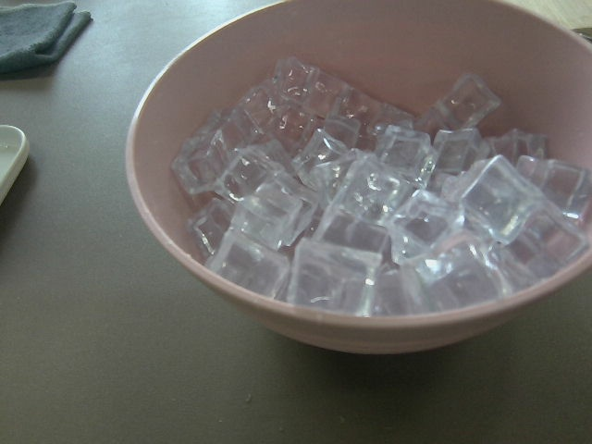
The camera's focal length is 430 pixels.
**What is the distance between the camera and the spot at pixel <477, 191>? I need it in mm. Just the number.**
147

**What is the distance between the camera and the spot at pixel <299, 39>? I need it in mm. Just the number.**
244

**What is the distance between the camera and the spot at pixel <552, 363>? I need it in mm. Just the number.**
199

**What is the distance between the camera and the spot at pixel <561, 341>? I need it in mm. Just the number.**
205

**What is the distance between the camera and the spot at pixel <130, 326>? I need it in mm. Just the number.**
234

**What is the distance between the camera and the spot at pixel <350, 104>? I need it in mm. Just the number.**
253

